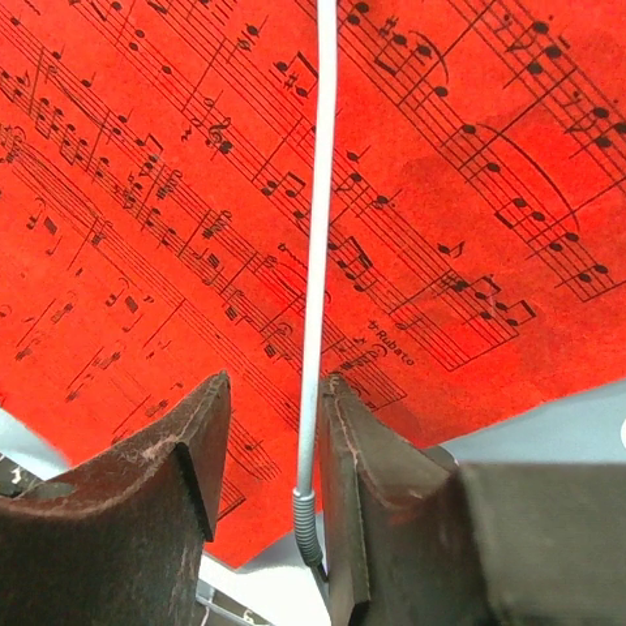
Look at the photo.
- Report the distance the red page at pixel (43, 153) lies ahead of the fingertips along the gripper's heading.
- roughly 4.3 cm
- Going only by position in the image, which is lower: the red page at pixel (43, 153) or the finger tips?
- the finger tips
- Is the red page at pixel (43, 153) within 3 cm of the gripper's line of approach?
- no
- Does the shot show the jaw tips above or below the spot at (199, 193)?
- below
